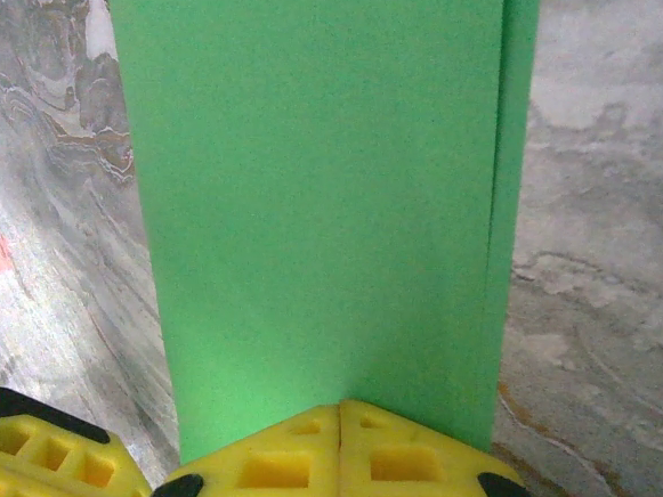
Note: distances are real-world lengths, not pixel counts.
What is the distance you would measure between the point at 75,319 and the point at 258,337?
130 millimetres

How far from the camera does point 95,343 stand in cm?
18.6

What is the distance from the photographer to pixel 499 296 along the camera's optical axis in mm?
67

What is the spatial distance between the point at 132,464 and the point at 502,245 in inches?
5.20

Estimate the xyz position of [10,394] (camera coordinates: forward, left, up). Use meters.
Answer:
(0.136, 0.099, -0.045)

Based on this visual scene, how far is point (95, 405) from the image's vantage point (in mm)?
203

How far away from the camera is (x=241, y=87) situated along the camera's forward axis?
0.094m

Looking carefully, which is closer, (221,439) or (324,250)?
(324,250)

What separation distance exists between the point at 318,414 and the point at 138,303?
0.091m

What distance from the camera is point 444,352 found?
75 millimetres

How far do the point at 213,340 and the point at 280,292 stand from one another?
33mm

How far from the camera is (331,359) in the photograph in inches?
3.64

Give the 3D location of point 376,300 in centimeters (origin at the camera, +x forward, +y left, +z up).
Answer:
(8.2, -0.8, -1.0)

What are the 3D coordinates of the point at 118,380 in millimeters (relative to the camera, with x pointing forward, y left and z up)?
(177, 85, -53)

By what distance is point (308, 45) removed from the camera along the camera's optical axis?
80 millimetres

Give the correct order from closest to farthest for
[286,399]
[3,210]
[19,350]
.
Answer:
1. [286,399]
2. [3,210]
3. [19,350]

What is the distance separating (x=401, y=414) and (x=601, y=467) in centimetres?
3.3

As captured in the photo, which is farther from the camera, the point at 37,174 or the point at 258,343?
the point at 37,174

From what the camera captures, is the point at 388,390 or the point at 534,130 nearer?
the point at 534,130

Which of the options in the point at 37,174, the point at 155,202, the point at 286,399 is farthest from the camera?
the point at 37,174

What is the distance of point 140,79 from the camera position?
0.118 meters

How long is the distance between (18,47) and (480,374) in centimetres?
20.1

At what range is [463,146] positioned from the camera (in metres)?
0.065
